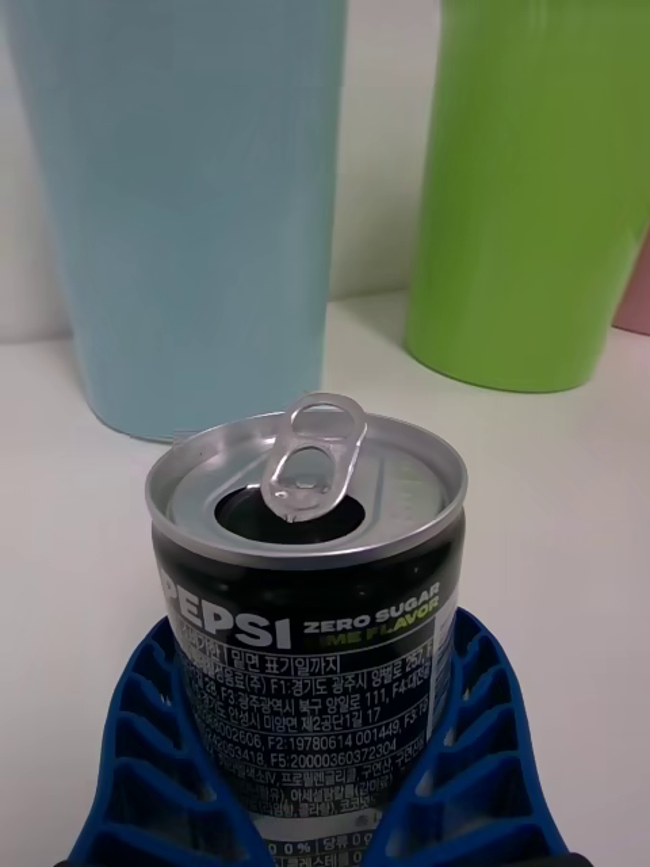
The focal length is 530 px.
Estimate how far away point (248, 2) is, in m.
0.195
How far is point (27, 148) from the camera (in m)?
0.344
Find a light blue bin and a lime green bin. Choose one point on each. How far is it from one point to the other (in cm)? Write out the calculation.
Light blue bin: pixel (190, 191), depth ≈ 22.6 cm
Lime green bin: pixel (535, 199), depth ≈ 30.8 cm
Offset across the image ≈ 18.4 cm
Depth offset = 30.8 − 22.6 = 8.2 cm
Total distance = √(offset across the image² + depth offset²) = √(18.4² + 8.2²) = 20.1 cm
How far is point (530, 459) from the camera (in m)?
0.297
